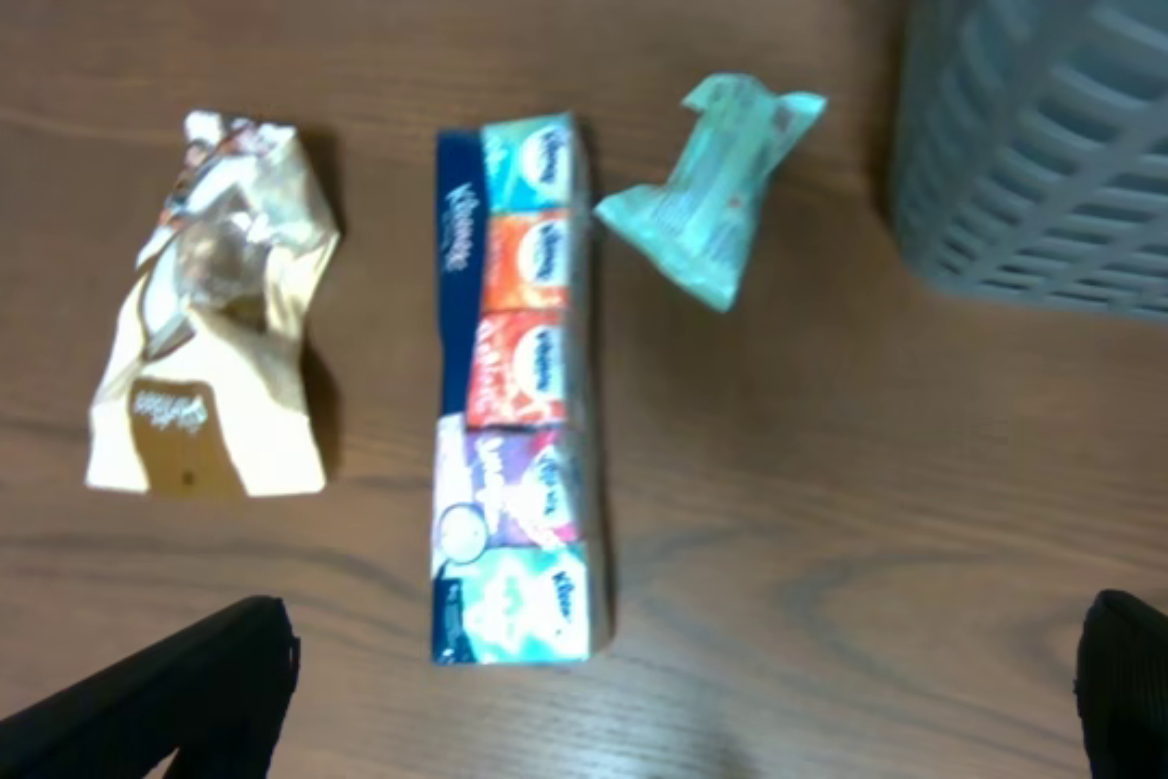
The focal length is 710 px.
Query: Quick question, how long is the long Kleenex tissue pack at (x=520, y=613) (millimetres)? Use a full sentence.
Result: Taking its longest dimension, the long Kleenex tissue pack at (x=520, y=613) measures about 260 millimetres.
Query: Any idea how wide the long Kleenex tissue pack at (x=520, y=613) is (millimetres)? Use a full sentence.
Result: The breadth of the long Kleenex tissue pack at (x=520, y=613) is about 71 millimetres.
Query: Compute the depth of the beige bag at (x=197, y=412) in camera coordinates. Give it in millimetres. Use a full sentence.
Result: Relative to the camera, the beige bag at (x=197, y=412) sits at a depth of 358 millimetres.
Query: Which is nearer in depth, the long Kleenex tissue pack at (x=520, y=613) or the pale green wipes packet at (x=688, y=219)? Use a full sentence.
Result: Of the pale green wipes packet at (x=688, y=219) and the long Kleenex tissue pack at (x=520, y=613), the one nearer the lens is the long Kleenex tissue pack.
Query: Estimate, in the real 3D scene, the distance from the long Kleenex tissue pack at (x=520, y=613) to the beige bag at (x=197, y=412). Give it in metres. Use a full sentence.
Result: Measured in 3D, the distance from the long Kleenex tissue pack at (x=520, y=613) to the beige bag at (x=197, y=412) is 0.200 metres.
